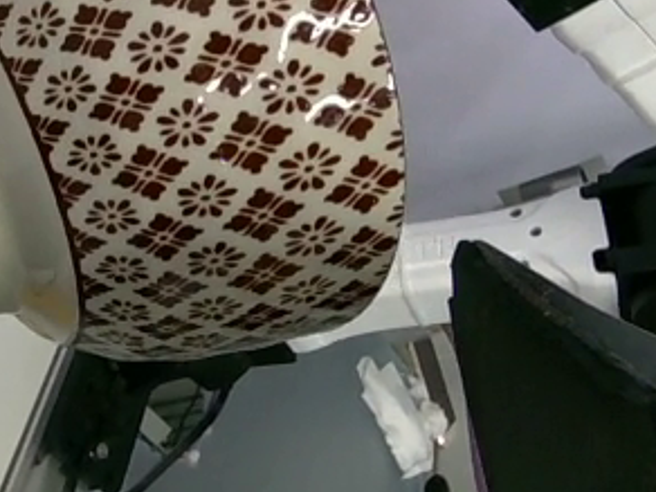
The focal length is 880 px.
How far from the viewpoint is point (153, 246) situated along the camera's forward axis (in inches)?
4.61

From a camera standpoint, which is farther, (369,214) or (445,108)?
(445,108)

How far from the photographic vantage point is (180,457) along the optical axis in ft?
2.192

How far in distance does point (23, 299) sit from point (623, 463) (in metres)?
0.088

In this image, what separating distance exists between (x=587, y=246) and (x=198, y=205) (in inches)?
15.84

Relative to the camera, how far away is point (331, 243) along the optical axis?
122mm

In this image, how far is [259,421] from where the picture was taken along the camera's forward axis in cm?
78.0

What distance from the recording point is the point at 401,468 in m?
1.011

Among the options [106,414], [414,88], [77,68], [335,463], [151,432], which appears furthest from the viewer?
[335,463]

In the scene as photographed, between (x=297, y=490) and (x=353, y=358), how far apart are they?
20.7cm

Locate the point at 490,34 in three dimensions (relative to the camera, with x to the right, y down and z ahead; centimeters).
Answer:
(13.7, -17.9, 74.6)

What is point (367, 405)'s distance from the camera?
0.980m

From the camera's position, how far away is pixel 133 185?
11.1 centimetres

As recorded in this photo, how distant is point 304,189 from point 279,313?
25 millimetres

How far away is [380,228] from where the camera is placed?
0.123 m

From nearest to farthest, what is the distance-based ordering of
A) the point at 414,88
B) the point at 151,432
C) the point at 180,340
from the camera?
the point at 180,340 < the point at 151,432 < the point at 414,88

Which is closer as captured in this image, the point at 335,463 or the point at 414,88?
the point at 414,88

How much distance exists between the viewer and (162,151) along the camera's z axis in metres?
0.109

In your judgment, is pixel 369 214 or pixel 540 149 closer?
pixel 369 214

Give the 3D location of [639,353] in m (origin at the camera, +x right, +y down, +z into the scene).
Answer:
(0.033, 0.011, 0.100)

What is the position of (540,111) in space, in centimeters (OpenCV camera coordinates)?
(19.0, -12.2, 80.7)

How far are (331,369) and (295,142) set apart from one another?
0.827m

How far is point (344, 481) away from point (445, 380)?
219 millimetres
